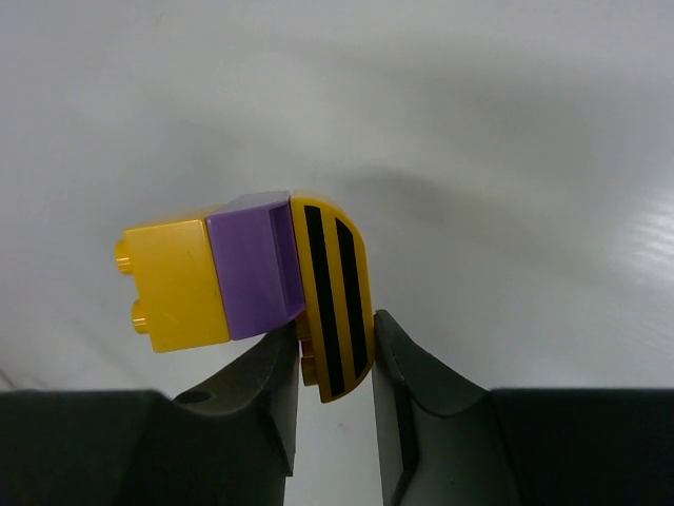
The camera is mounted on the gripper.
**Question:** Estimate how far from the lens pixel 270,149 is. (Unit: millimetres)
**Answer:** Approximately 251 mm.

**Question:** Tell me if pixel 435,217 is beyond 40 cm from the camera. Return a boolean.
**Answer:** False

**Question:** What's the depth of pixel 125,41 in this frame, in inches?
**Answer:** I'd say 12.1 in.

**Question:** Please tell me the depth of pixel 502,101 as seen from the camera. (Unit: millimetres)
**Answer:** It's 180 mm away.

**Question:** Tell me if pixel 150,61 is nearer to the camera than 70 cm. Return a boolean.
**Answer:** True

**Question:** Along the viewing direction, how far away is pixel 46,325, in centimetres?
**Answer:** Its depth is about 45.2 cm.

